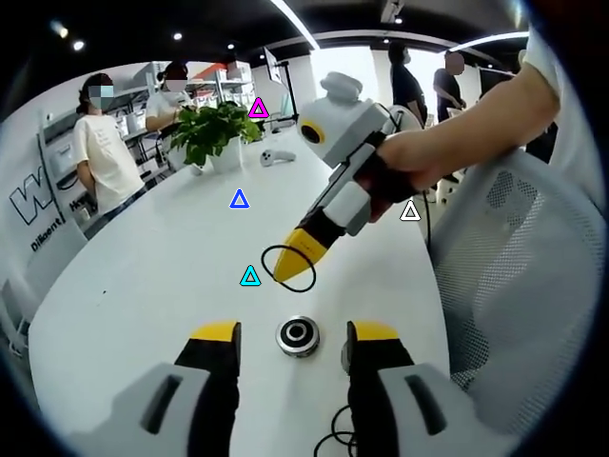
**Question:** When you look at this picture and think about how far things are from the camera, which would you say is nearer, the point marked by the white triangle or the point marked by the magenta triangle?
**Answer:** The point marked by the white triangle.

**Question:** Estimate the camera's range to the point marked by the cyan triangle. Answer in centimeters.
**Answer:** 26.9 cm.

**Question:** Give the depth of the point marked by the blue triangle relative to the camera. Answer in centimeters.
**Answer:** 49.6 cm.

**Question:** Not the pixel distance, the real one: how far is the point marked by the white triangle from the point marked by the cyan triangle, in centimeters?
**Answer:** 29.9 cm.

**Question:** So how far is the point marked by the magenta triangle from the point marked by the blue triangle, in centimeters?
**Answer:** 537.2 cm.

